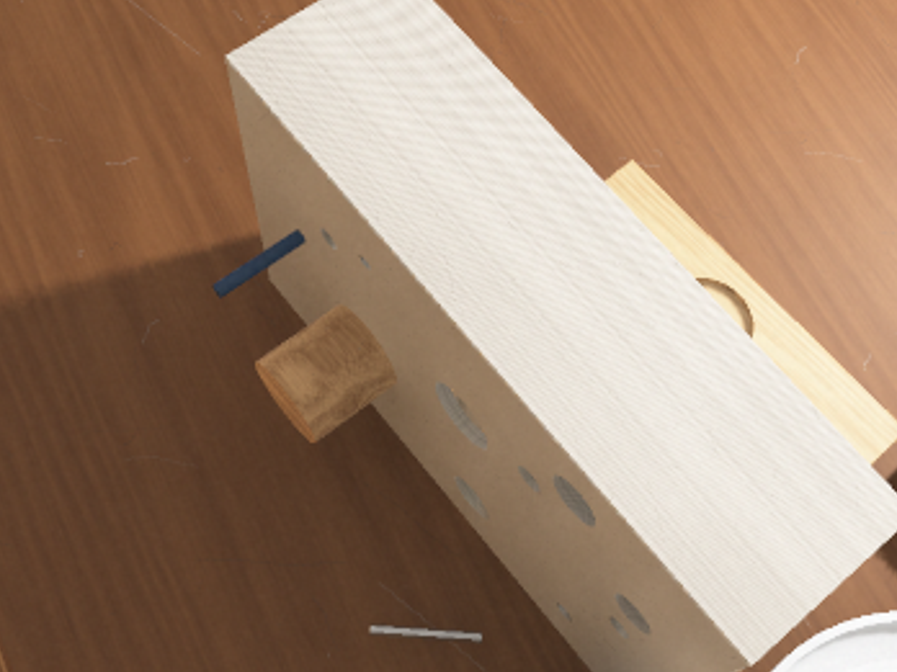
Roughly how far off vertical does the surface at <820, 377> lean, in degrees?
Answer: Approximately 90 degrees.
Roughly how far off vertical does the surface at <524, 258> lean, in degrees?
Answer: Approximately 90 degrees.
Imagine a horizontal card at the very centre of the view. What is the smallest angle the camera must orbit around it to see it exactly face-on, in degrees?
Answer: Approximately 23 degrees.
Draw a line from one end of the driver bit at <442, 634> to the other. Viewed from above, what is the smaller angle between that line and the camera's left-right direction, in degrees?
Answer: Approximately 4 degrees.
